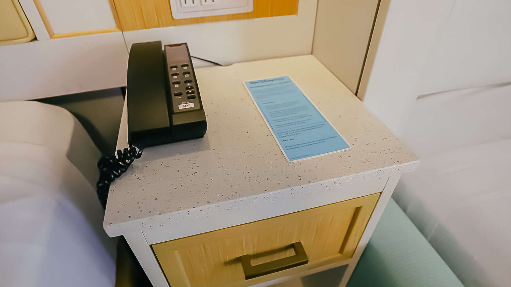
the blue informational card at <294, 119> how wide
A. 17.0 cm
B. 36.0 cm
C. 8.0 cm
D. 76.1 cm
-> C
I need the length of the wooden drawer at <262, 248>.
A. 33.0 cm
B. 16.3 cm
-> A
